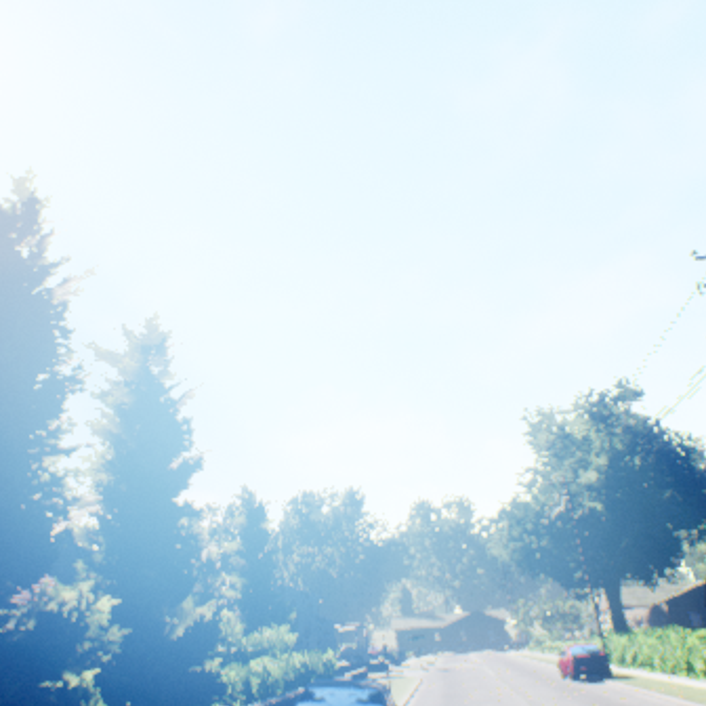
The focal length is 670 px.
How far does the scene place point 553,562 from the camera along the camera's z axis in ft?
222

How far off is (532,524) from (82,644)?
59.2 m

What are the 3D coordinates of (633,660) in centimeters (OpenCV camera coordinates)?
(1530, 1728, 4050)

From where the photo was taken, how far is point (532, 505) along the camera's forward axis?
73023 millimetres

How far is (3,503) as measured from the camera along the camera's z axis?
1023 centimetres

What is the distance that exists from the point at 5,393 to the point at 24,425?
746 mm

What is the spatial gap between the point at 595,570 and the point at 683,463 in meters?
15.7

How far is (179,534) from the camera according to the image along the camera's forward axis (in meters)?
15.8

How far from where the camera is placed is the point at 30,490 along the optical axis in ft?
32.9

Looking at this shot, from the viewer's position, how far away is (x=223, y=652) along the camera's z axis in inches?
1168

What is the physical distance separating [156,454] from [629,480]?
56510 millimetres

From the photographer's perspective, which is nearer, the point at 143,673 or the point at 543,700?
the point at 143,673

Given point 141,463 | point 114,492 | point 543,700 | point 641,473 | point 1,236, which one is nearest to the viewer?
point 1,236

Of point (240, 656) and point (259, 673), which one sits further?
point (240, 656)

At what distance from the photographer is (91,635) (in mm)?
9262

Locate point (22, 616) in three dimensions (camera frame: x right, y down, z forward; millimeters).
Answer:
(-5298, 4204, 10127)

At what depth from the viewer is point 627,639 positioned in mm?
41339

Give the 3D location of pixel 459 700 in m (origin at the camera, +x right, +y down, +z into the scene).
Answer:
(3.91, 13.65, 27.38)

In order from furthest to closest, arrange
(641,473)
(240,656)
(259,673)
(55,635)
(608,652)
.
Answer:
1. (641,473)
2. (608,652)
3. (240,656)
4. (259,673)
5. (55,635)

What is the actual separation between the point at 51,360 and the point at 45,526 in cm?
315

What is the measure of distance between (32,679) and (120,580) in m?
5.48

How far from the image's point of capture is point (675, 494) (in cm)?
6878
